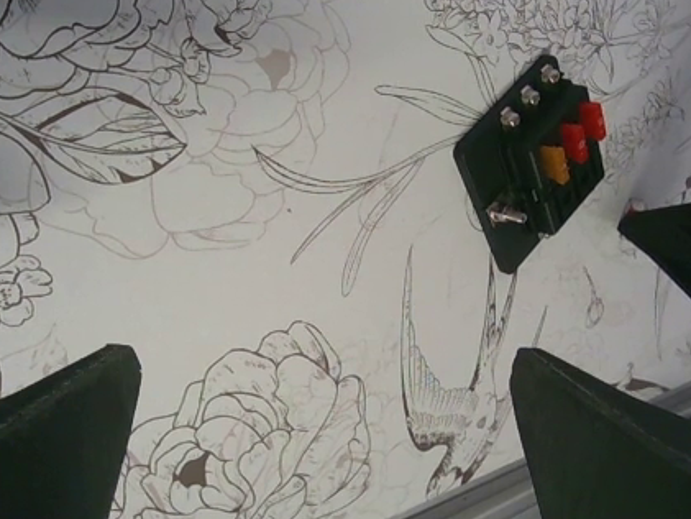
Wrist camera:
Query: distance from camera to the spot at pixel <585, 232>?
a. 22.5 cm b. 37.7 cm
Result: b. 37.7 cm
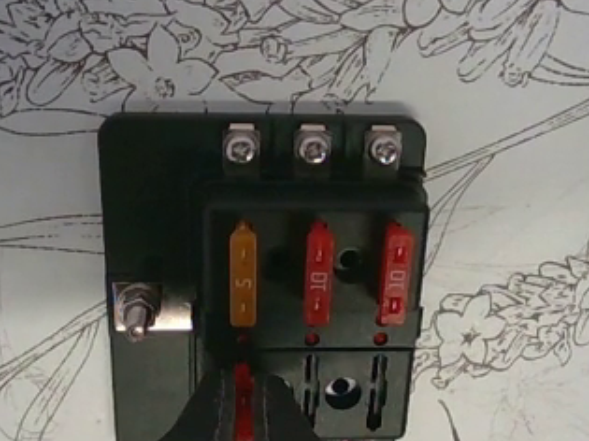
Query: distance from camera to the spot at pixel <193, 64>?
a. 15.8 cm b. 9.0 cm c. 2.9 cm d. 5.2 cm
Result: a. 15.8 cm
